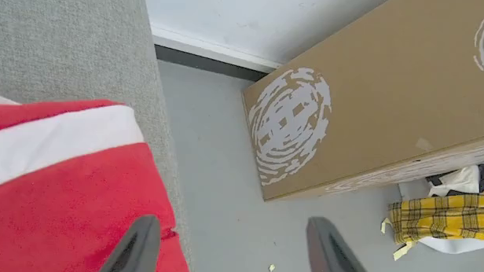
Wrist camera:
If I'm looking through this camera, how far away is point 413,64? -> 58.3 cm
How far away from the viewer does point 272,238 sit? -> 72.9 cm
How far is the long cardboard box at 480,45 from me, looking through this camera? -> 52.1 cm
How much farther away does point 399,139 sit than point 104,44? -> 34.0 cm
